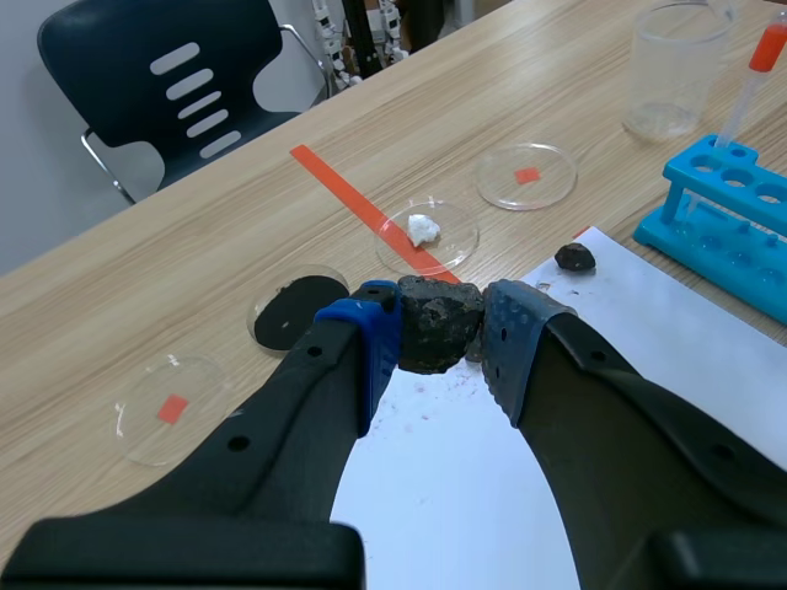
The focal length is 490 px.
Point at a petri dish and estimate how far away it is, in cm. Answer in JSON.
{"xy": [525, 177], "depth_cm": 45.4}
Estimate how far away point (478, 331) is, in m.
0.155
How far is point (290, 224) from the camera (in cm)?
47.9
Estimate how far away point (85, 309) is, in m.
0.462
